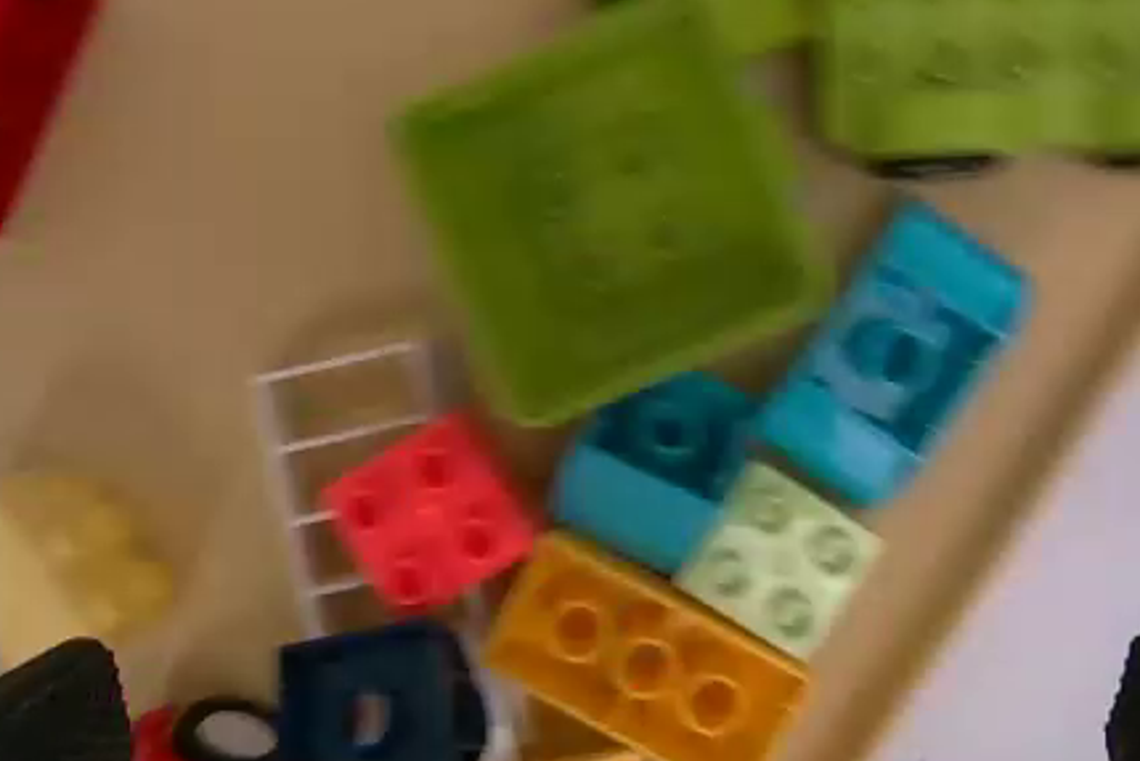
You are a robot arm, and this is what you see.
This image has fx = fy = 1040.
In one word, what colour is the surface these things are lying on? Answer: brown
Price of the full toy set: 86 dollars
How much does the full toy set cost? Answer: 86 dollars
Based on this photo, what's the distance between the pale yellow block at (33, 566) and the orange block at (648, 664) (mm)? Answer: 131
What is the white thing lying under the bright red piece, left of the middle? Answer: a ladder-like frame
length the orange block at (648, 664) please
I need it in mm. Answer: 64
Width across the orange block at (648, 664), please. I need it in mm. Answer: 36
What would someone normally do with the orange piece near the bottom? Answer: build things in play
